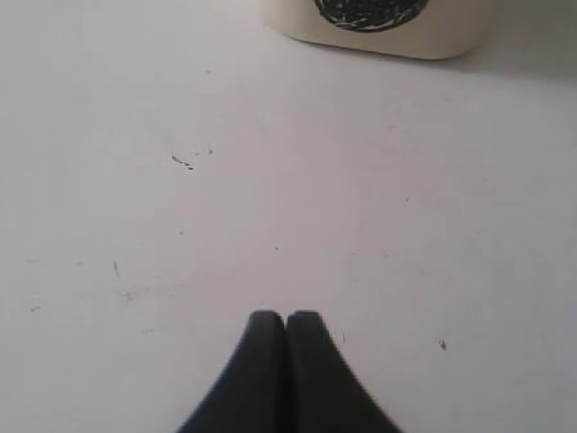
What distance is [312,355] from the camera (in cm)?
9.8

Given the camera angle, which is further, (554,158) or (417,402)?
(554,158)

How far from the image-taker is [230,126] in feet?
0.914

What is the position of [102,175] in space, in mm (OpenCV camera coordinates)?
(-76, -17, 257)

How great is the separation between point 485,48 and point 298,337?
0.265m

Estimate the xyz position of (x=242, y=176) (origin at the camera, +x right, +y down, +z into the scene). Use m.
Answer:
(-0.019, -0.017, 0.262)

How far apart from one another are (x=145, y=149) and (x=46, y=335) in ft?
0.292

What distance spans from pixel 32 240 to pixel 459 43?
21.0cm

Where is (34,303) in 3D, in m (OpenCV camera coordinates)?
(-0.088, 0.030, 0.220)

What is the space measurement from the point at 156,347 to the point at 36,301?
0.046m

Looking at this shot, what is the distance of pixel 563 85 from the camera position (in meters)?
0.312

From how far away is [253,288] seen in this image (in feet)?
0.754

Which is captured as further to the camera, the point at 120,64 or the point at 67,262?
the point at 120,64

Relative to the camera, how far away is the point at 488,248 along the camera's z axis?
0.248 metres

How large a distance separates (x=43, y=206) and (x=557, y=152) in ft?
0.718

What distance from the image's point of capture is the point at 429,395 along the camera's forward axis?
211mm

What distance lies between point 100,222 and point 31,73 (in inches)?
3.80

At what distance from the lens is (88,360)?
20.9cm

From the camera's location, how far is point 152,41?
0.311 meters

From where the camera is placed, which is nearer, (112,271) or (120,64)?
(112,271)

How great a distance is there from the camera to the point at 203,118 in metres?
0.280
